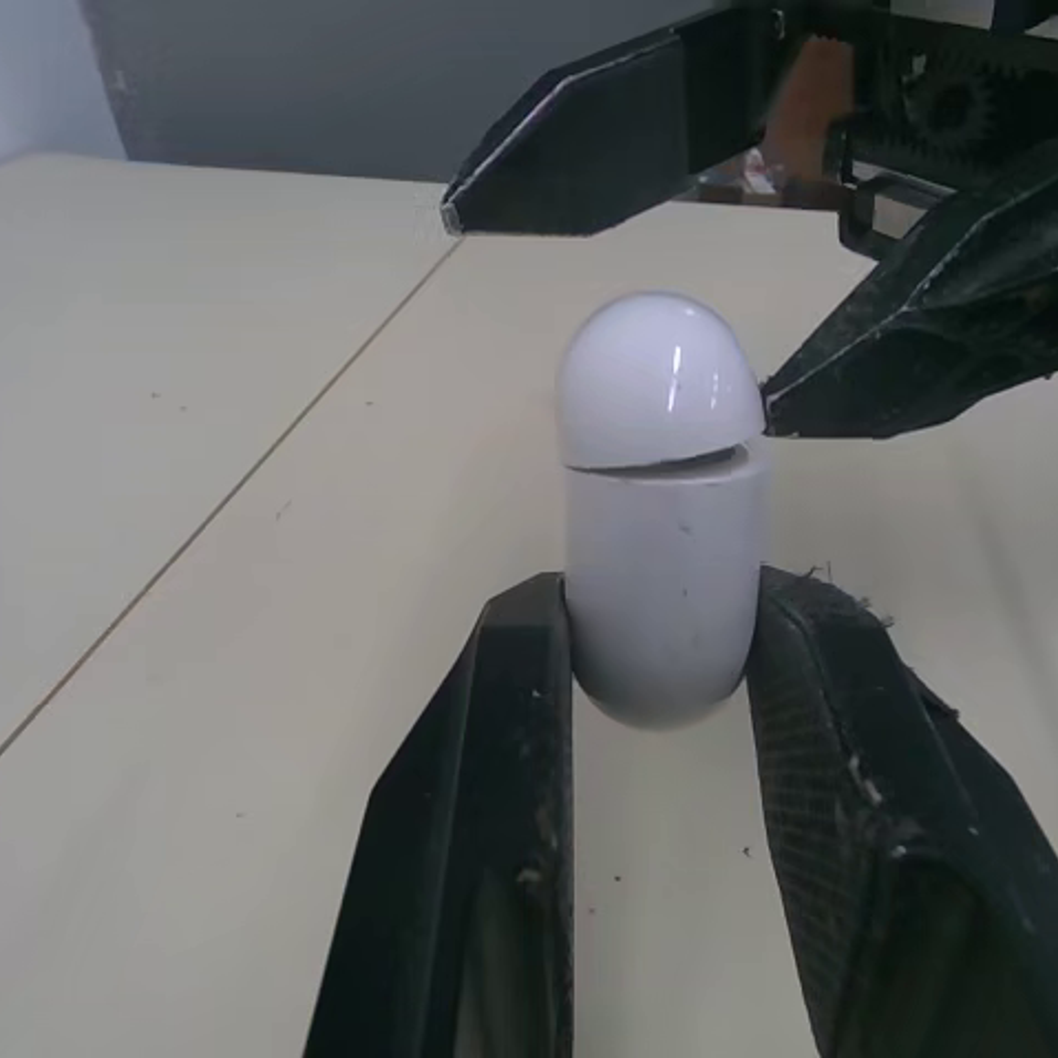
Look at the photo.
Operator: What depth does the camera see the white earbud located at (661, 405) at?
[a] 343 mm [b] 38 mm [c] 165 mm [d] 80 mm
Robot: d
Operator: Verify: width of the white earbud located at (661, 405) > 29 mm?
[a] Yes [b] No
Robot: b
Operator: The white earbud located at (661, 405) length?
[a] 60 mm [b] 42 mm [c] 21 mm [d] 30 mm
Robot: b
